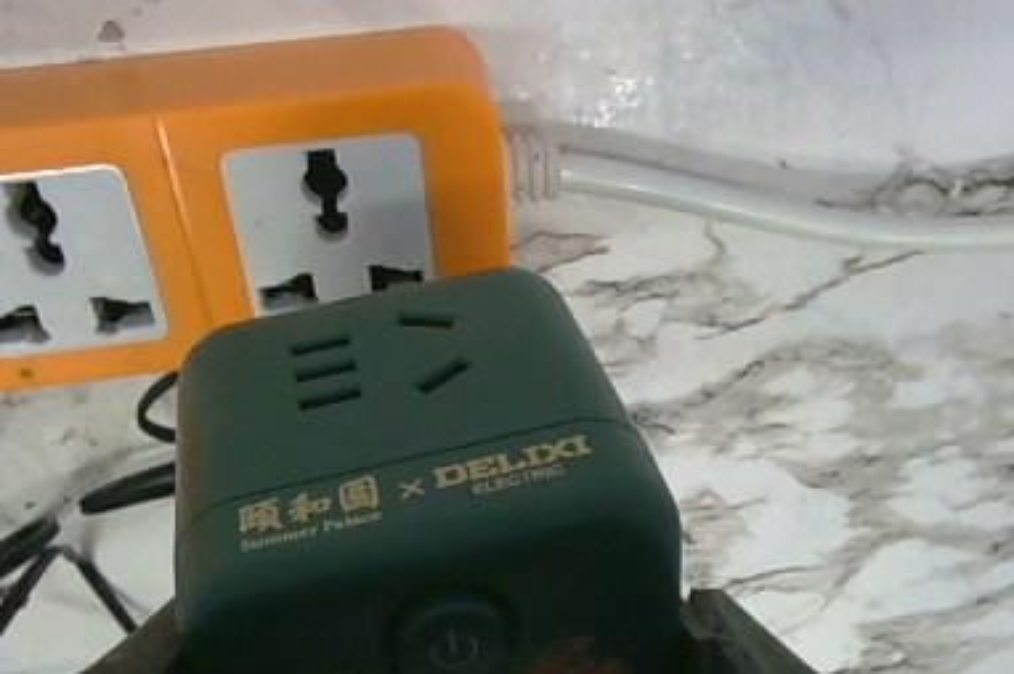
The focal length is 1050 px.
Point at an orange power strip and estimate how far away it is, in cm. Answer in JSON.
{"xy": [6, 229], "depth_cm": 17.5}
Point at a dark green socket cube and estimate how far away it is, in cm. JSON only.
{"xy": [431, 526], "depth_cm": 10.9}
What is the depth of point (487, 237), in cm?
18.8
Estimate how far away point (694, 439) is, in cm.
26.2
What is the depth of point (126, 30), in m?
0.19
